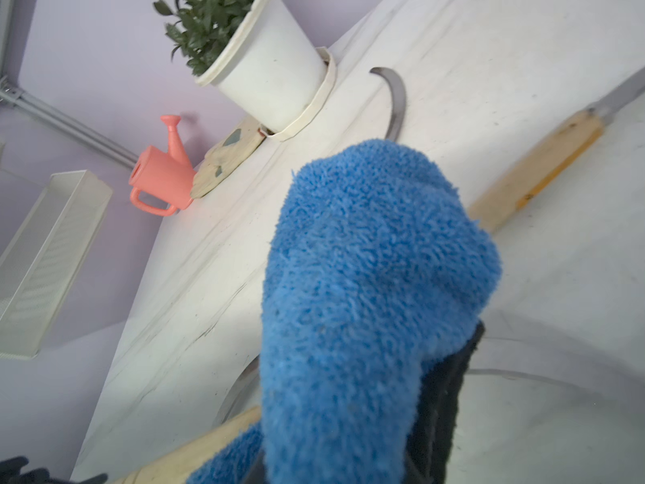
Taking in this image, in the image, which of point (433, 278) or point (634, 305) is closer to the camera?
point (433, 278)

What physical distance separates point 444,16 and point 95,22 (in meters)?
0.594

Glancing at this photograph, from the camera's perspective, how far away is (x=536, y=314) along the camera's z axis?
0.155 meters

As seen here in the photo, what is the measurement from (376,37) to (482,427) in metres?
0.438

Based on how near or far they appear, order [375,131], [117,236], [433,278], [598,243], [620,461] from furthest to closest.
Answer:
[117,236], [375,131], [598,243], [620,461], [433,278]

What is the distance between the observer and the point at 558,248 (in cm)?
16.0

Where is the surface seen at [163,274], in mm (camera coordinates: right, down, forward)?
(-340, 65, 593)

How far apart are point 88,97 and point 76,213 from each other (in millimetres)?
275

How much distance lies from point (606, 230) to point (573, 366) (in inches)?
2.90

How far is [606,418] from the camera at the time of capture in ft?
0.411

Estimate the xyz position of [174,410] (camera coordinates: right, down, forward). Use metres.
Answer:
(-0.196, 0.208, 0.369)

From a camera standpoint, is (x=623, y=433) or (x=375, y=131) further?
(x=375, y=131)

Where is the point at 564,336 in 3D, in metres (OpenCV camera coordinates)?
(0.131, 0.048, 0.144)

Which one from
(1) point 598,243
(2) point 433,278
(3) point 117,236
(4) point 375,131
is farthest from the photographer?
(3) point 117,236

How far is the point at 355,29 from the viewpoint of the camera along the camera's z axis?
43.8 centimetres

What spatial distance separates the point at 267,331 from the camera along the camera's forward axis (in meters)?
0.064

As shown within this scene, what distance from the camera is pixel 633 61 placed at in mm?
169

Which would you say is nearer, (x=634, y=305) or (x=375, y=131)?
(x=634, y=305)

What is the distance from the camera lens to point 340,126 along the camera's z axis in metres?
0.361

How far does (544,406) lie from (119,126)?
2.959 ft

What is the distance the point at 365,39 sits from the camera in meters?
0.403

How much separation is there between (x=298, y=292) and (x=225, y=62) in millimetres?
357

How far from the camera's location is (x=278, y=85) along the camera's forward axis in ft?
1.218
